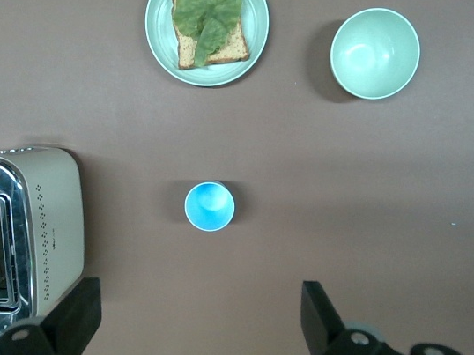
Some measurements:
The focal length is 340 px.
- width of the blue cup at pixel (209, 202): 8.1 centimeters
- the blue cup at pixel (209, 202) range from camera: 59.9 centimeters
